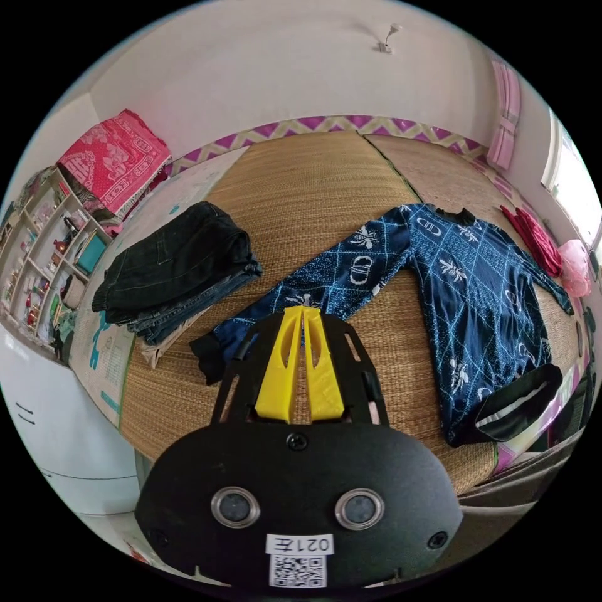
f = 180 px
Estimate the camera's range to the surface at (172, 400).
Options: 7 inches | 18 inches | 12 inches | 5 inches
12 inches

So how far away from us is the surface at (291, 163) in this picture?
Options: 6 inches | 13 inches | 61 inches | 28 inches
28 inches

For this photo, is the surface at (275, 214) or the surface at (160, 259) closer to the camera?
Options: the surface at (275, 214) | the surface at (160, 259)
the surface at (160, 259)

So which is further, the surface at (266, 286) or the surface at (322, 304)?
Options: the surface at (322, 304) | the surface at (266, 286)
the surface at (266, 286)

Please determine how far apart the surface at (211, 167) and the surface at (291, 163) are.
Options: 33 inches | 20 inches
33 inches

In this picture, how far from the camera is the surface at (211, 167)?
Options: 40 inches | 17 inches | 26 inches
40 inches

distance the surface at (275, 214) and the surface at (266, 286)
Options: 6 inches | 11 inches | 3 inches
11 inches

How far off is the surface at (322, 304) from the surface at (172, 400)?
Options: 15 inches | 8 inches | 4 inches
15 inches

